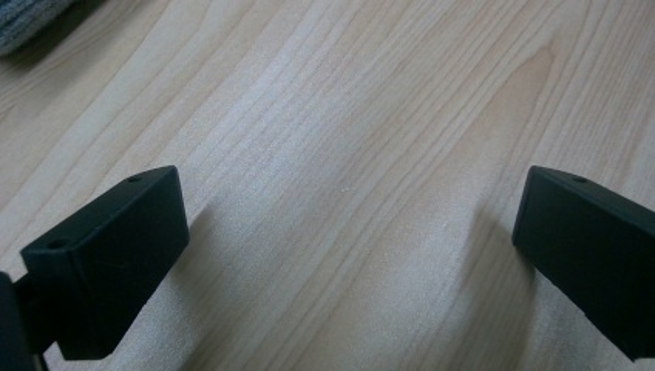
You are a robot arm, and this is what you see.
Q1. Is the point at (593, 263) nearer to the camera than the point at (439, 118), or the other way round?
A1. The point at (593, 263) is closer to the camera.

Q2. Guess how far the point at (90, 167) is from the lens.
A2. Its depth is about 10.3 centimetres.

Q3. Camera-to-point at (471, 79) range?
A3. Maybe 11.7 centimetres.

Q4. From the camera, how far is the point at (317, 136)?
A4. Estimated at 10.8 centimetres.

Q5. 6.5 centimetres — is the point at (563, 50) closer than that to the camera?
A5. No

